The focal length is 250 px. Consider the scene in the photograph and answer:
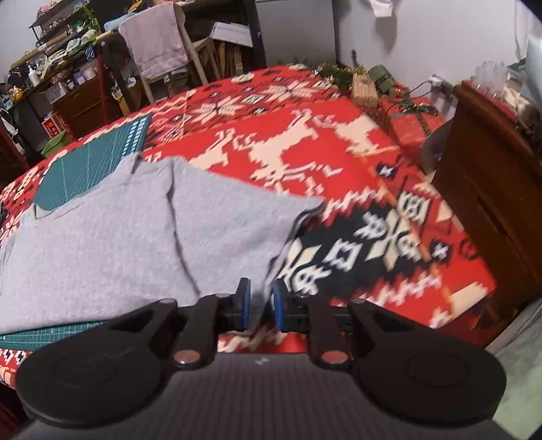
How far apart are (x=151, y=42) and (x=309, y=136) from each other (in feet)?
3.535

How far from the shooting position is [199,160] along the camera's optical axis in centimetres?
29.6

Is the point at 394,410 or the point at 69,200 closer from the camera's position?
the point at 394,410

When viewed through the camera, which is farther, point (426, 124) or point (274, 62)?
point (274, 62)

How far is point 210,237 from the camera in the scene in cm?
21.2

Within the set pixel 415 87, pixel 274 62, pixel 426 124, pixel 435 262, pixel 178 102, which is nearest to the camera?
pixel 435 262

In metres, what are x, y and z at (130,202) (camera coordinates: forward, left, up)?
(0.258, 0.148, 0.023)

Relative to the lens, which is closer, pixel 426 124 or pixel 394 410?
pixel 394 410

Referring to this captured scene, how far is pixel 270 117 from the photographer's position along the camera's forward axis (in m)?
0.327

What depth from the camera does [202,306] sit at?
0.084m

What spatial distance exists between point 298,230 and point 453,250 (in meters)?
0.137

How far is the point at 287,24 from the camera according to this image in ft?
3.786

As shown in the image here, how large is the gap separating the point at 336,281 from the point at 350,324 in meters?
0.096

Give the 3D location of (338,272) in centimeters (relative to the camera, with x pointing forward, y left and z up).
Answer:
(17.5, -5.7, -3.7)

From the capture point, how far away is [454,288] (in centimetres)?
14.5

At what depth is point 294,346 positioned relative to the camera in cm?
15.0

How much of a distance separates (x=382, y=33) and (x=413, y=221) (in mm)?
1334

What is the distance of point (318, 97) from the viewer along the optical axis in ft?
1.138

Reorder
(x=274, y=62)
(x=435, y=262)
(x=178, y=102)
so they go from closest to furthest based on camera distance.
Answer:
(x=435, y=262) → (x=178, y=102) → (x=274, y=62)

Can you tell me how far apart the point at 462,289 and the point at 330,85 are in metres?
0.368

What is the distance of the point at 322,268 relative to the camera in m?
0.180

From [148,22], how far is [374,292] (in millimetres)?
1258

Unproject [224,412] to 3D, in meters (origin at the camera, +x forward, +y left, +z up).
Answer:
(0.037, 0.007, -0.036)
